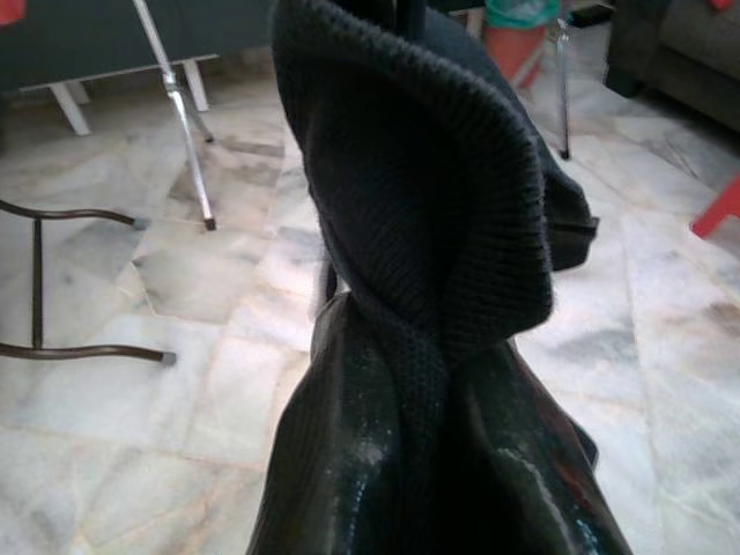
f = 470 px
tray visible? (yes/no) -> No.
Estimate depth: the garment at (428, 231). (Unit: millimetres) A rough figure will do. Reply in plain English. -> Around 65 millimetres.
How far is the surface at (376, 365) from where the picture was taken, in millimetres? A rough figure will do. Reply in plain English. -> It's roughly 61 millimetres from the lens.
